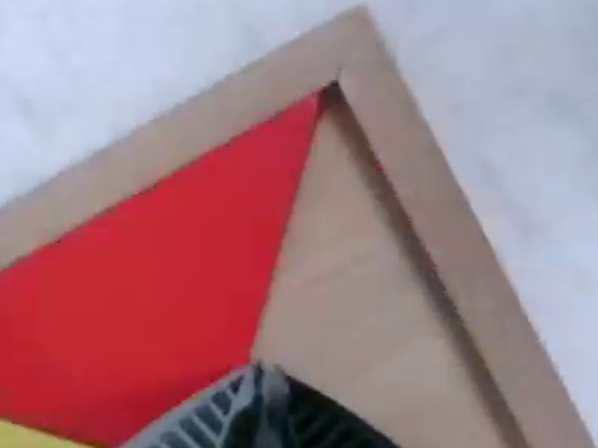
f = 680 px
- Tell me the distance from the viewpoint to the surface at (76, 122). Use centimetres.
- 12 cm.
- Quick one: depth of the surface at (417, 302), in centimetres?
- Maybe 12 cm.
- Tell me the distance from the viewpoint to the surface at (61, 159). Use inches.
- Approximately 5 in.
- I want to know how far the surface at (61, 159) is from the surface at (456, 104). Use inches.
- roughly 3 in
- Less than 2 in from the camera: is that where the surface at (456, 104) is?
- Nope.
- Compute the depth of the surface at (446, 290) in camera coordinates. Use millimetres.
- Close to 119 mm.
